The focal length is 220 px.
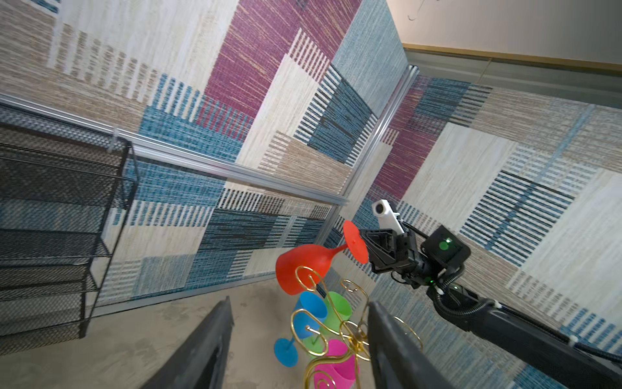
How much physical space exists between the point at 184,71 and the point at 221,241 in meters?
0.447

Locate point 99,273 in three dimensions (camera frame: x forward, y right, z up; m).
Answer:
(0.480, -0.438, -0.177)

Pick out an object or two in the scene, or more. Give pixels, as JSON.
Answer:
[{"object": "glass", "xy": [300, 258]}]

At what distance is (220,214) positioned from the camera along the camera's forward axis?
62.6cm

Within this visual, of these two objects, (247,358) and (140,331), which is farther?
(247,358)

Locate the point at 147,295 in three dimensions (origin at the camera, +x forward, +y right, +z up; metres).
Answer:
(0.579, -0.402, -0.266)

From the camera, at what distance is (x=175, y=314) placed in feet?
1.827

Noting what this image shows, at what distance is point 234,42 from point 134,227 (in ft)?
1.408

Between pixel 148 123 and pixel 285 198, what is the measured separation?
0.457 meters

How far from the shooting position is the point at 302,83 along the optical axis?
1.877 ft

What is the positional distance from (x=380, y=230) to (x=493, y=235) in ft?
1.548

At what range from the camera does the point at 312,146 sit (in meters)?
0.721

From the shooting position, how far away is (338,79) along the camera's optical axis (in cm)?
64.4

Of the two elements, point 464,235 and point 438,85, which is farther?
point 438,85

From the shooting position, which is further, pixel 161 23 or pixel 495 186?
pixel 495 186

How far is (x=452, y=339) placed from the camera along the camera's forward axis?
68.4cm

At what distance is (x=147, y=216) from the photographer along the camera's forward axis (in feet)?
1.628

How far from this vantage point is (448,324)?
2.279ft
